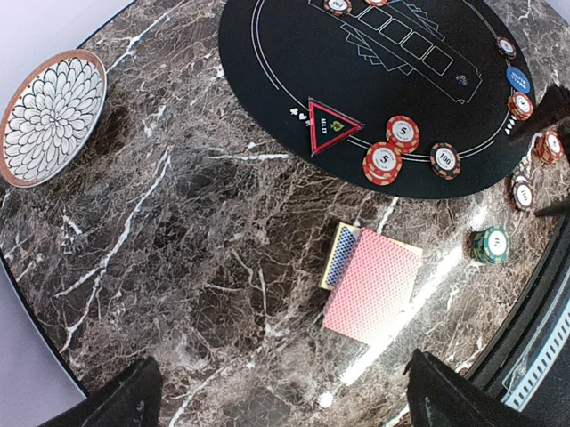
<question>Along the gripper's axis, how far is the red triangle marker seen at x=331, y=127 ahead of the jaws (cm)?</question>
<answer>26.8cm</answer>
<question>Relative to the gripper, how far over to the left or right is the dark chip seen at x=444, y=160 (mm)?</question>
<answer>right by 183mm</answer>
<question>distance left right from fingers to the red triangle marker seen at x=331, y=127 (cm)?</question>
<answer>right by 5.5cm</answer>
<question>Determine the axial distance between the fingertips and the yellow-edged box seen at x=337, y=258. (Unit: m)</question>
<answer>0.179m</answer>
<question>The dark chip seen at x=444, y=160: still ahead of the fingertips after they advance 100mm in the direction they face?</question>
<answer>yes</answer>
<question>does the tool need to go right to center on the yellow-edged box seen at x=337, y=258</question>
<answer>yes</answer>
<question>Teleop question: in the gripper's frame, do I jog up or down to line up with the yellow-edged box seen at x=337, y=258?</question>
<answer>down</answer>
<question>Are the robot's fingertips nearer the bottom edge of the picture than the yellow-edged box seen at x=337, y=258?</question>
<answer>yes</answer>
